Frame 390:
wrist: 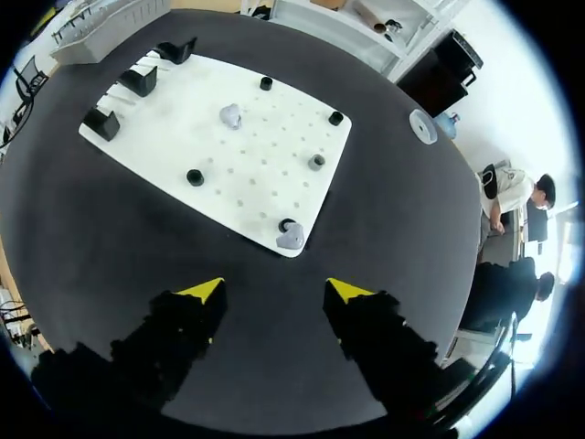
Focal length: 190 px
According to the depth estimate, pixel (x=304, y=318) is 15 centimetres from the camera.
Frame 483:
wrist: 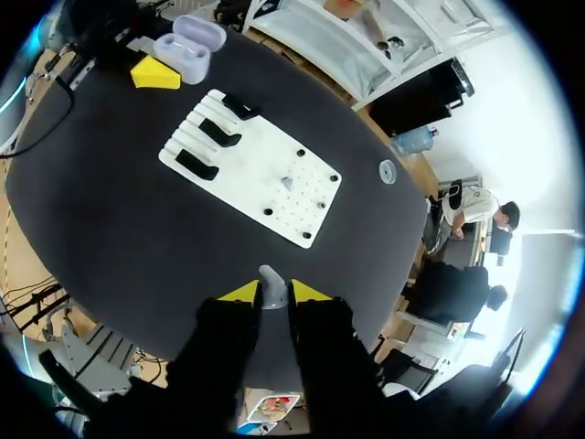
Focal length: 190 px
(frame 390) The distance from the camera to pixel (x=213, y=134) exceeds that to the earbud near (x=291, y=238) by 3 centimetres.
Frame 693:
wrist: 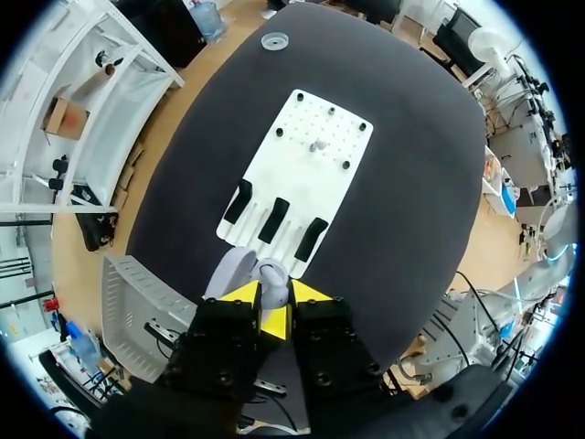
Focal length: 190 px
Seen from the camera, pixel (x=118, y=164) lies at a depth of 99 centimetres.
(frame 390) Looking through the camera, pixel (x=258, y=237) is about 15 centimetres away.
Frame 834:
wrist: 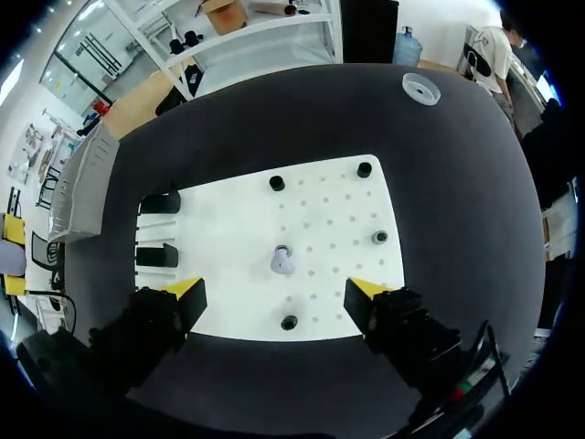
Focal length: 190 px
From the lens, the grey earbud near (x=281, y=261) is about 13 centimetres away.
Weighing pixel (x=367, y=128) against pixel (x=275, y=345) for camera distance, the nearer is pixel (x=275, y=345).
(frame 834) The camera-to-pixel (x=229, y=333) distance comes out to 15 centimetres.
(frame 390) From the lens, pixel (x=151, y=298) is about 12 centimetres away.
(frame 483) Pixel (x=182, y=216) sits 27 centimetres from the camera.
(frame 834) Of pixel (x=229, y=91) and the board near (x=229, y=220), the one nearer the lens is the board near (x=229, y=220).
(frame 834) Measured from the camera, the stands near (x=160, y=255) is 16 centimetres away.
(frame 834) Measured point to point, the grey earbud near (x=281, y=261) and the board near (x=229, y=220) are 8 centimetres apart.
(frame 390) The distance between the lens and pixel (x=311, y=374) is 14 centimetres.
